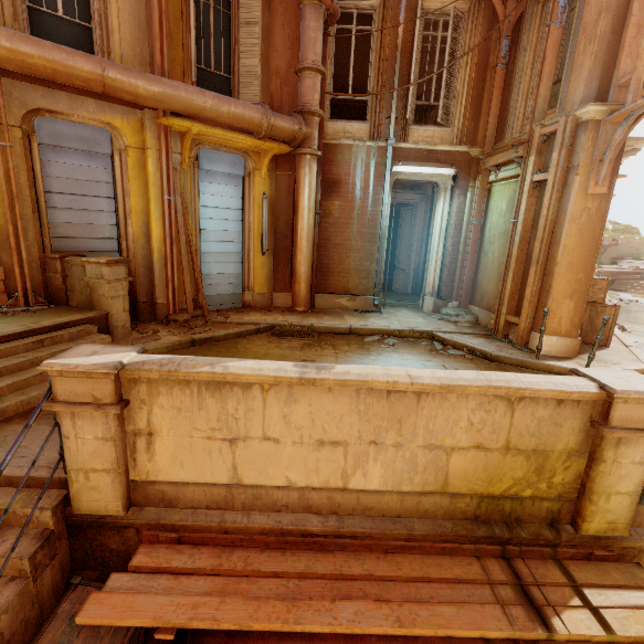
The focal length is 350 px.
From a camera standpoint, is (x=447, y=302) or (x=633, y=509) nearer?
(x=633, y=509)

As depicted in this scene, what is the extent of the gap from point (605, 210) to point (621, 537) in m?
5.70

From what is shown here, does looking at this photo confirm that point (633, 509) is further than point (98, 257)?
No

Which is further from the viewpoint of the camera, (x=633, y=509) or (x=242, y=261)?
(x=242, y=261)

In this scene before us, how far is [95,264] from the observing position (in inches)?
251

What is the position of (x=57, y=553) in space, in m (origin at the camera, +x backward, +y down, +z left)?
(-3.18, 2.10, 2.40)

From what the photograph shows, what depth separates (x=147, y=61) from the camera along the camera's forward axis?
276 inches

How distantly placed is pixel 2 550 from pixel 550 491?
4.82m

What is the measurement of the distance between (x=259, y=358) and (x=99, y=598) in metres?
4.15

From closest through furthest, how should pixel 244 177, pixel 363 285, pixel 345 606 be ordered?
pixel 345 606, pixel 244 177, pixel 363 285

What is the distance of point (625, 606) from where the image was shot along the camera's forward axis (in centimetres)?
297

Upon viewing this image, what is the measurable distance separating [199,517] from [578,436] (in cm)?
356

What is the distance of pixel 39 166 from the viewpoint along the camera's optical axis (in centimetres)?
642

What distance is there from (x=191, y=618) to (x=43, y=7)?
9534 mm

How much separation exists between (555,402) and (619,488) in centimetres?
104

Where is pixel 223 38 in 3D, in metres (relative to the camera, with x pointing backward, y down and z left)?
(-8.41, -6.78, 2.35)

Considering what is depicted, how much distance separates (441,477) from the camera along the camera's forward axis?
332 centimetres

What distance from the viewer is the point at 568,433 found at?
10.6 feet

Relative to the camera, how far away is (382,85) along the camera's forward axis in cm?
907

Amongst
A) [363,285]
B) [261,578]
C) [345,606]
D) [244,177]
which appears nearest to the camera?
[345,606]

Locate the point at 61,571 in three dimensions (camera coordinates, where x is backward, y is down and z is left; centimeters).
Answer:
(-325, 231, 242)

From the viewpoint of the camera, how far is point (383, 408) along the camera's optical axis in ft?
10.3

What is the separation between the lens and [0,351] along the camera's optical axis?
4791 millimetres
